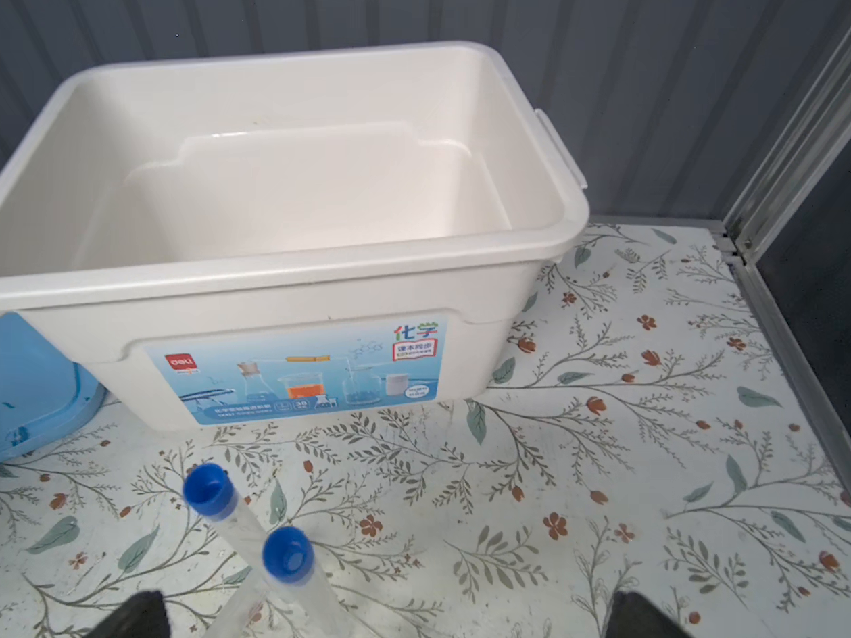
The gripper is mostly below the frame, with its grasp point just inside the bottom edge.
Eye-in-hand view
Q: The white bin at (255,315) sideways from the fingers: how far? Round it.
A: left 0.07 m
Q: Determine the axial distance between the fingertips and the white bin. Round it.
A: approx. 0.16 m
